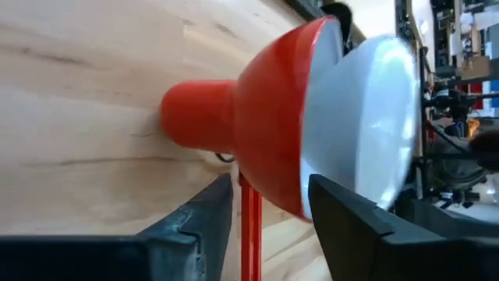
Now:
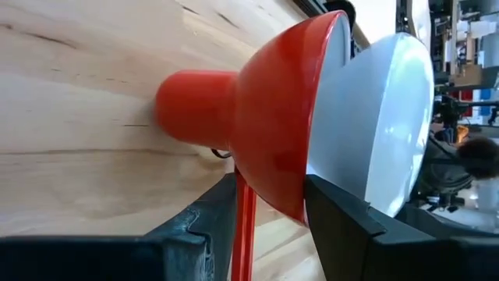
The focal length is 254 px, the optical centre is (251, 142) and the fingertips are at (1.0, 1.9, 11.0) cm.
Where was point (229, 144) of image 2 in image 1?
[230, 147]
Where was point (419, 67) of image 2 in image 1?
[399, 66]
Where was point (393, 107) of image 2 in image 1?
[378, 103]
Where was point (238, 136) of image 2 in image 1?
[238, 139]
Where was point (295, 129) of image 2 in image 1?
[289, 128]
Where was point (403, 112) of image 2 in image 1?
[388, 108]
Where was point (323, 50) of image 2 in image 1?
[311, 54]
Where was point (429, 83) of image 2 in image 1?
[410, 80]
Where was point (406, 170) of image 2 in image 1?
[393, 163]
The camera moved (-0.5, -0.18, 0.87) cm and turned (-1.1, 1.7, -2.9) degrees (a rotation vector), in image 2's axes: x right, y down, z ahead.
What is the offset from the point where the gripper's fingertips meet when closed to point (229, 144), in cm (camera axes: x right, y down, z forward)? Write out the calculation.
Match in image 1: (230, 147)
Lens distortion: small
Without the rotation = (230, 147) rotated by (1.1, -1.7, 2.9) degrees = (222, 141)
Parallax in x = 222 - 229 = -7 px, too small to triangulate
Depth ≈ 13.9 cm
Right of the camera = (x - centre x) * depth / focal length = (229 - 251) * 13.9 / 254 = -1.2 cm
Down from the camera = (y - centre y) * depth / focal length = (144 - 142) * 13.9 / 254 = 0.1 cm
From the fingertips = (right, down, depth) - fingertips = (-1.2, 0.1, 13.9) - (1.0, 1.9, 11.0) = (-2.2, -1.8, 2.9) cm
Would closing now pinch that exact spot? no
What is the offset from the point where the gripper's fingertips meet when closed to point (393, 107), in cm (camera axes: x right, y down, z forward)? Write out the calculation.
Match in image 1: (378, 103)
Lens distortion: small
Without the rotation = (378, 103) rotated by (1.1, -1.7, 2.9) degrees = (371, 105)
Parallax in x = 371 - 393 = -22 px
Pixels from centre = 371 - 251 = 120 px
Depth = (focal length * move right - pixels from centre * move ahead) / parallax = (254 * (-0.5) - 120 * 0.87) / (-22) = (-127 - 104.4) / (-22) = -231.4 / (-22) = 10.5 cm
Right of the camera = (x - centre x) * depth / focal length = (393 - 251) * 10.5 / 254 = 5.9 cm
Down from the camera = (y - centre y) * depth / focal length = (107 - 142) * 10.5 / 254 = -1.4 cm
From the fingertips = (right, down, depth) - fingertips = (5.9, -1.4, 10.5) - (1.0, 1.9, 11.0) = (4.9, -3.3, -0.5) cm
Would closing now pinch that exact spot? no
